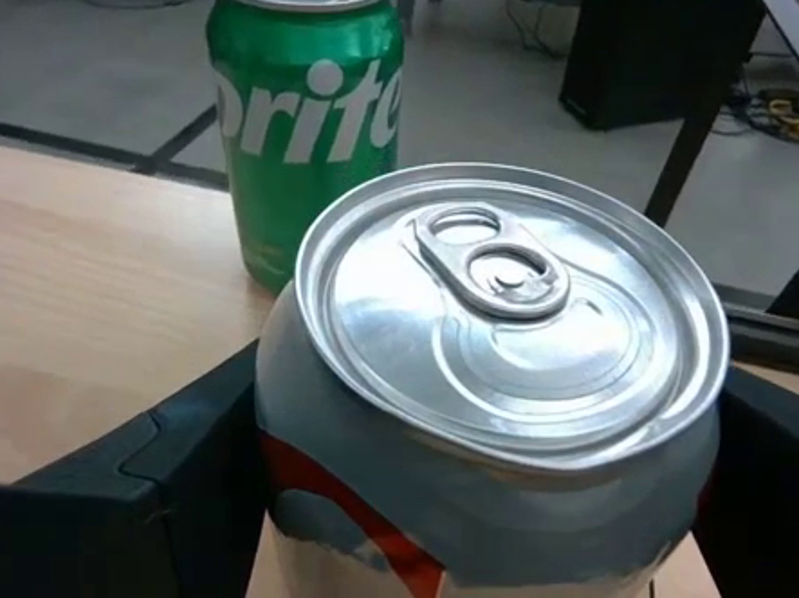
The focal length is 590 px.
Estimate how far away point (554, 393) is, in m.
0.069
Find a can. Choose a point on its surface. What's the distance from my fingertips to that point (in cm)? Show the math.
Where the fingertips would meet: at (485, 369), depth ≈ 10.9 cm
Can: at (493, 364), depth ≈ 7.1 cm
Ahead = object depth - fingertip depth = 7.1 - 10.9 = -3.8 cm
Right of the fingertips ≈ -0.3 cm
Down from the fingertips ≈ -0.7 cm
Total distance = √(ahead² + right² + down²) = √((-3.8)² + (-0.3)² + (-0.7)²) = 3.9 cm
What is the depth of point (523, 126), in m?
2.153
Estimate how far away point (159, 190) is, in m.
0.297
